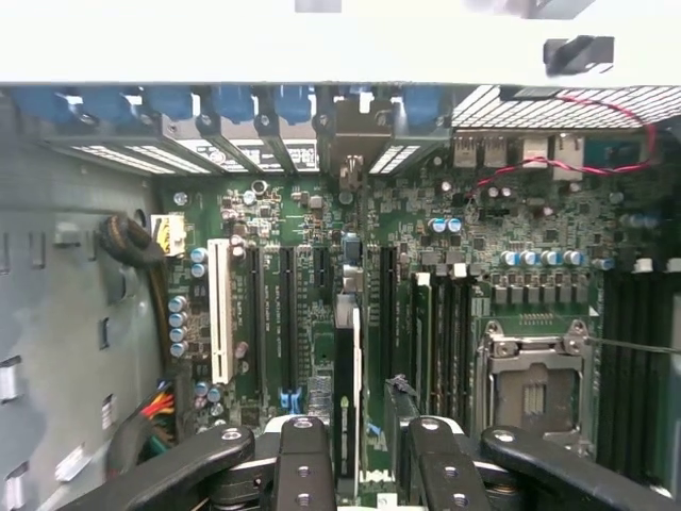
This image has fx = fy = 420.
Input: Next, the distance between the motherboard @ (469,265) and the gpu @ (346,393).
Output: 11.0 centimeters
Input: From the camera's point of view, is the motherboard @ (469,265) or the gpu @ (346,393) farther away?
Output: The motherboard.
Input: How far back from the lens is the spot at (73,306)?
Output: 17.7 centimeters, roughly.
